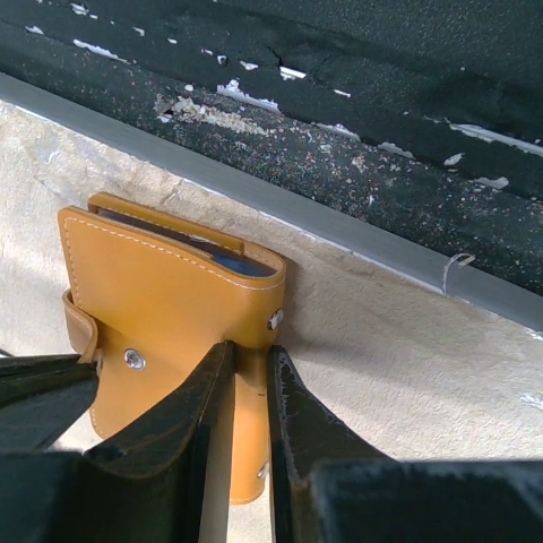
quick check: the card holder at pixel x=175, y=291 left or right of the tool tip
left

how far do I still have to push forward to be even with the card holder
1.2 centimeters

